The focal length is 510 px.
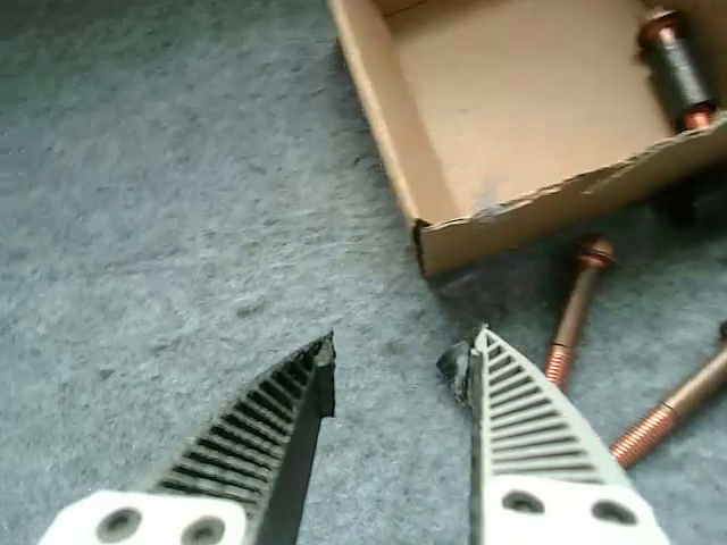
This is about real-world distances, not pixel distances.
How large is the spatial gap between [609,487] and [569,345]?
11.8 cm

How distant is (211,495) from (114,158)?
0.244m

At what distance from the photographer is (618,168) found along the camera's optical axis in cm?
17.2

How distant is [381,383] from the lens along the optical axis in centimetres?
20.6

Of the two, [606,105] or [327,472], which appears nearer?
[327,472]

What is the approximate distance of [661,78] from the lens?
0.727 feet

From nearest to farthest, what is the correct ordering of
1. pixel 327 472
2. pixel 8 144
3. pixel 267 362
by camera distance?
pixel 327 472 < pixel 267 362 < pixel 8 144

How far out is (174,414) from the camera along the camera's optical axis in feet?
0.715

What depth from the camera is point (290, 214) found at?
24.4 cm

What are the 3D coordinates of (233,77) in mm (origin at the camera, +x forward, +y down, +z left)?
(283, -107, 71)

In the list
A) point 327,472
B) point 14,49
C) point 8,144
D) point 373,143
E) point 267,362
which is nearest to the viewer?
point 327,472

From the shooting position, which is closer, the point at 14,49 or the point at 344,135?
the point at 344,135

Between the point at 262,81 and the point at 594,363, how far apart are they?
21.5 cm

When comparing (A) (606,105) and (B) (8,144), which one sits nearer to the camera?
(A) (606,105)

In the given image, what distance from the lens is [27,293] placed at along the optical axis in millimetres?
256

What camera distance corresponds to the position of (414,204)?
0.172 metres

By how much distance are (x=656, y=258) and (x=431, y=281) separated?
0.292ft

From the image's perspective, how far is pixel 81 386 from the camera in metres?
0.231

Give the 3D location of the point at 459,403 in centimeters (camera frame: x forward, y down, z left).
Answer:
(19.7, 5.0, -3.7)

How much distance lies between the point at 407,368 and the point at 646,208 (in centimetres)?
11.9

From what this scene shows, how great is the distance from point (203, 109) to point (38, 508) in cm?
20.4

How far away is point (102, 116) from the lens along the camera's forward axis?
0.953ft

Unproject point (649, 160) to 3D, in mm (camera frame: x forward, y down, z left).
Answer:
(174, -38, -97)
